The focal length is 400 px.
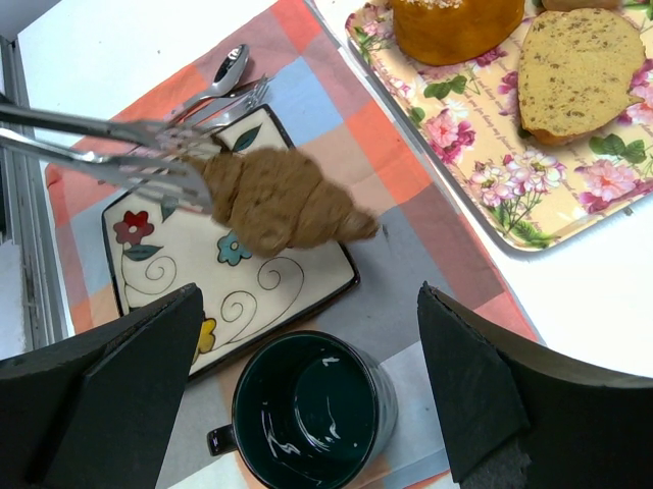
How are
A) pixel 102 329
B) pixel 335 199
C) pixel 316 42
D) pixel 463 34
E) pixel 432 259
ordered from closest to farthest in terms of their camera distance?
pixel 102 329
pixel 335 199
pixel 432 259
pixel 463 34
pixel 316 42

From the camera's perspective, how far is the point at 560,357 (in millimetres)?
85

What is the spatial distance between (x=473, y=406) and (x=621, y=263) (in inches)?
9.24

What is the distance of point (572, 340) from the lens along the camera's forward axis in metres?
0.259

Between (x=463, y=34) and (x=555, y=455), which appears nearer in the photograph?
(x=555, y=455)

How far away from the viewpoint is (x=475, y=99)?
335 millimetres

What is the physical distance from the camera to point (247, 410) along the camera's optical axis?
0.238 meters

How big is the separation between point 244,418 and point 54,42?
0.650 metres

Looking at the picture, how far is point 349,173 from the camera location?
13.82 inches

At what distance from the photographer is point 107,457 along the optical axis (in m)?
0.083

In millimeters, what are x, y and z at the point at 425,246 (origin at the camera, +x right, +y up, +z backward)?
(77, 4, -309)

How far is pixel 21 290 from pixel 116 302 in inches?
6.30

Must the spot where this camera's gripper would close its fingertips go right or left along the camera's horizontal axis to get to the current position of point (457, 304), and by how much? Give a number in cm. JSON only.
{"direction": "right", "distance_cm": 4.7}

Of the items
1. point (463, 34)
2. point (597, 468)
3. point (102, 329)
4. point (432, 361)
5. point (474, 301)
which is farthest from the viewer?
point (463, 34)

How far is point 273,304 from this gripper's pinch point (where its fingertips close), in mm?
180

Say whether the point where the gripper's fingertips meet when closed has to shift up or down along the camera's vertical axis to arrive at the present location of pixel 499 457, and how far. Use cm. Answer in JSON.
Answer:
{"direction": "down", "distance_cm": 2.7}

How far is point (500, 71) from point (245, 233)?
26.0 cm

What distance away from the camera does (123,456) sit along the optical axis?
0.293 feet

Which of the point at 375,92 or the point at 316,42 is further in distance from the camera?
the point at 316,42

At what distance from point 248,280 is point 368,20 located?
286 mm

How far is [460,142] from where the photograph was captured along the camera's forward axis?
32.7 cm

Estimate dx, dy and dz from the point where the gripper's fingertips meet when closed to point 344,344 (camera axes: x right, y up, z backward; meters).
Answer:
(0.016, -0.036, -0.073)

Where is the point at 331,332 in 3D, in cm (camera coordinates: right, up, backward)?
(0.3, -6.4, -31.1)

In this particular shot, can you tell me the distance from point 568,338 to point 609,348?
23 millimetres

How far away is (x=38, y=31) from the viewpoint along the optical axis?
0.615m

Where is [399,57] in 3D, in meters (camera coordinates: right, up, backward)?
(0.069, 0.183, -0.375)

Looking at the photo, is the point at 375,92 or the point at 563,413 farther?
the point at 375,92
